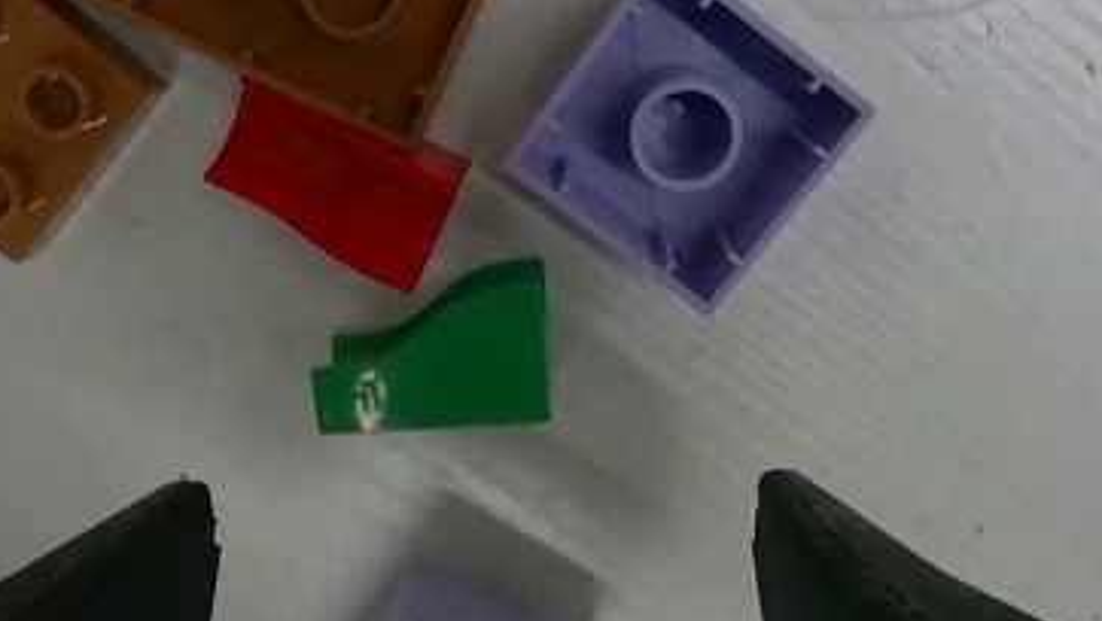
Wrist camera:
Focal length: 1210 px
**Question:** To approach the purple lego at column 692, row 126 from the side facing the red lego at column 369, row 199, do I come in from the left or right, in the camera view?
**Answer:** Left.

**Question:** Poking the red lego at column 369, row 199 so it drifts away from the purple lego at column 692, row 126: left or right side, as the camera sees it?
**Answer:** Right.

